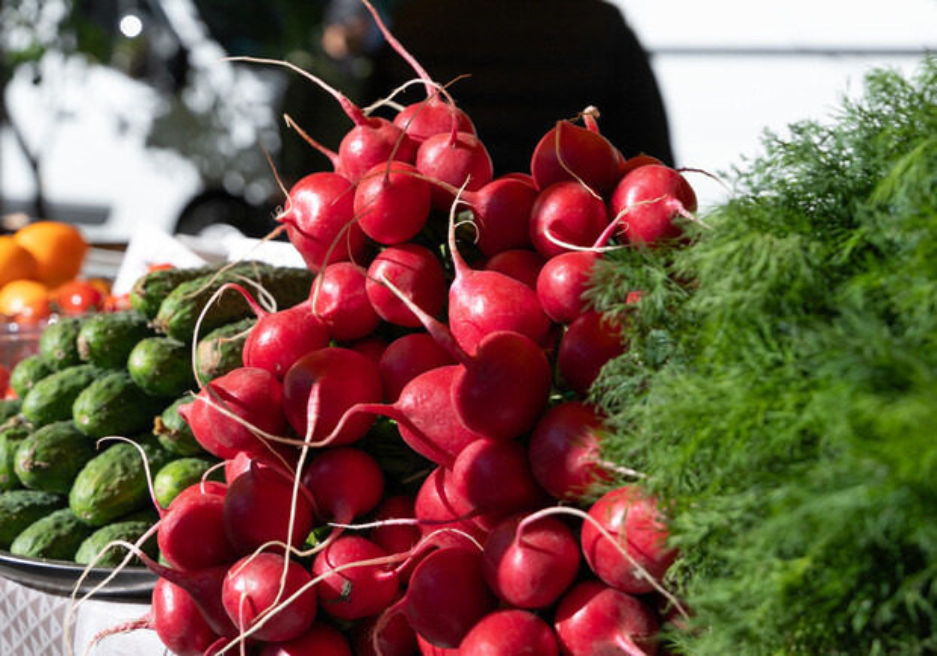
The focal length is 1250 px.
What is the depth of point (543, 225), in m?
0.49
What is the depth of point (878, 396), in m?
0.36
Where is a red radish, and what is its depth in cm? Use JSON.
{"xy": [494, 377], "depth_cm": 44.5}
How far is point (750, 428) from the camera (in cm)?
39.1
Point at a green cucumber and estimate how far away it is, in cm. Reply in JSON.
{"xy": [117, 481], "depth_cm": 61.9}
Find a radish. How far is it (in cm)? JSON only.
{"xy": [446, 596], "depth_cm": 44.8}
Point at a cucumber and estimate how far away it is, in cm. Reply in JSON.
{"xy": [228, 303], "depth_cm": 64.5}
